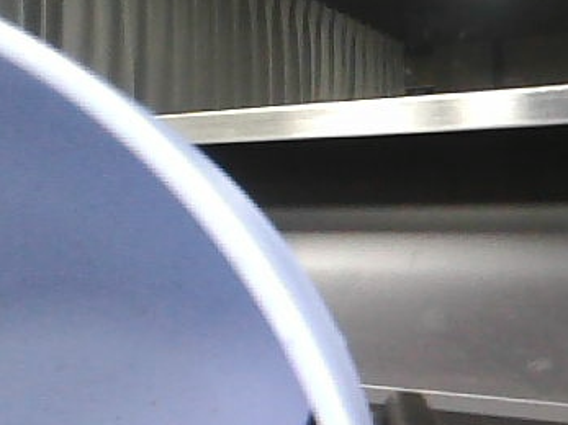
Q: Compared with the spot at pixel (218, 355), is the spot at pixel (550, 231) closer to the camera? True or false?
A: False
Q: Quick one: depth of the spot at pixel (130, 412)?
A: Roughly 153 millimetres
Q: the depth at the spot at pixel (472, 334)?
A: Roughly 309 millimetres
